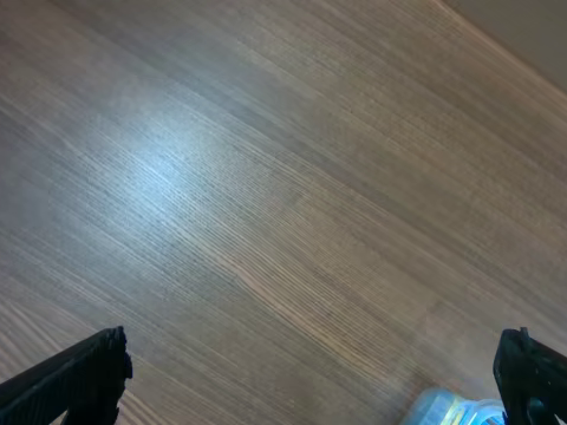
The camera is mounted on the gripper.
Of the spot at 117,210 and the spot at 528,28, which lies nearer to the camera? spot at 117,210
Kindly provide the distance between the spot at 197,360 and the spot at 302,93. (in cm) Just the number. 27.4
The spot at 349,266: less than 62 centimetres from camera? yep
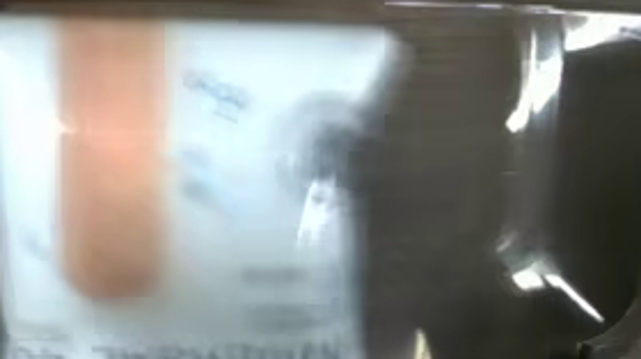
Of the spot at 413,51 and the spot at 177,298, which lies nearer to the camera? spot at 177,298
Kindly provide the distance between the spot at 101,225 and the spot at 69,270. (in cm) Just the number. 1.1
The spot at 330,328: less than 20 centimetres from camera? yep
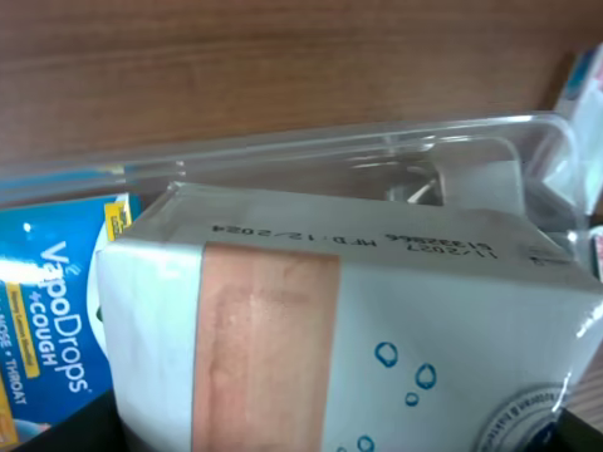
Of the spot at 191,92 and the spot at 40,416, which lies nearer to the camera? spot at 40,416
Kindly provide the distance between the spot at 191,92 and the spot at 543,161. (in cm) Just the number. 24.5
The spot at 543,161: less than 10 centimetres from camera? nope
